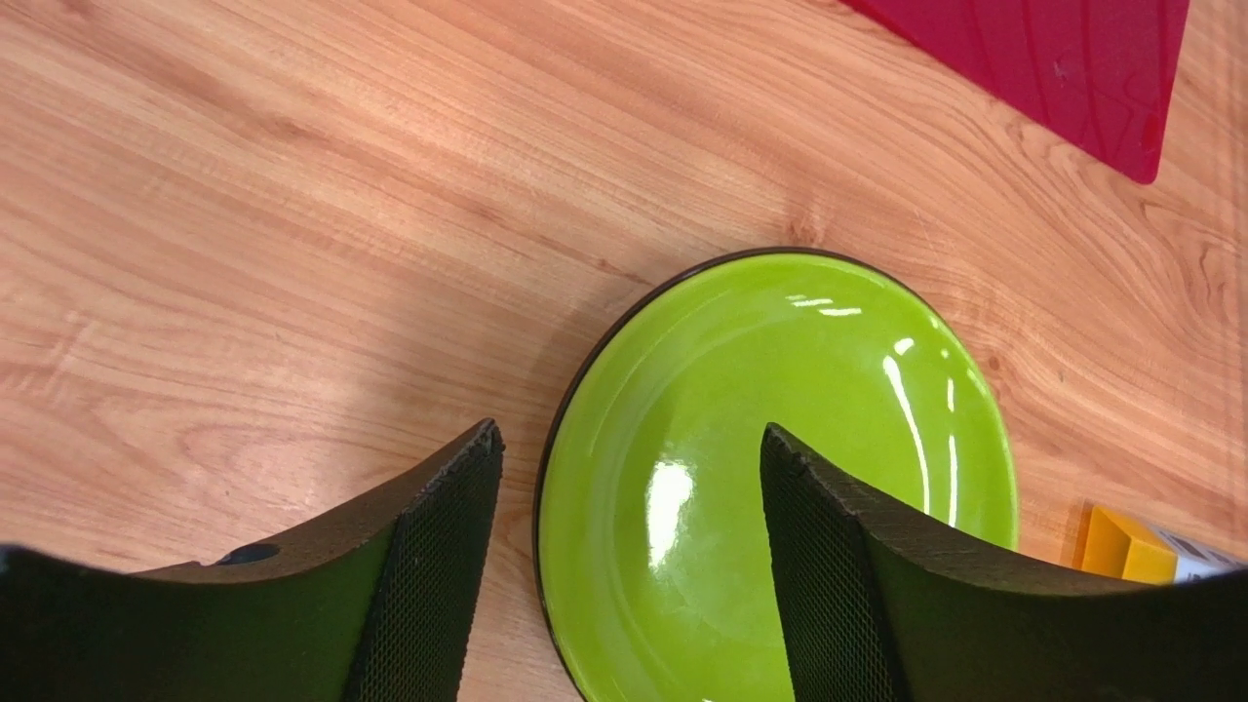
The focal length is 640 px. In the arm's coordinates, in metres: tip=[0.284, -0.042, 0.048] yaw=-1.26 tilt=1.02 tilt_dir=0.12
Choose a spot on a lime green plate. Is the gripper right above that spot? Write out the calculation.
Lime green plate: pixel (782, 337)
Where the gripper would land: (608, 436)
Offset right in the image ≈ 0.055 m
Offset up in the image ≈ 0.031 m
Image right, in the arm's axes = (cos(yaw), sin(yaw)) = (cos(-1.26), sin(-1.26)) = (0.306, -0.952)
Image up, in the arm's axes = (-sin(yaw), cos(yaw)) = (0.952, 0.306)
Move = offset right * image right + offset up * image up = 0.055 * (0.306, -0.952) + 0.031 * (0.952, 0.306) = (0.046, -0.043) m
New position = tip + move = (0.284, -0.042) + (0.046, -0.043) = (0.330, -0.085) m
Length of the move = sqrt(0.046^2 + (-0.043)^2) = 0.063 m
Lined up (within 0.02 m)? 0.063 >= 0.02, so no
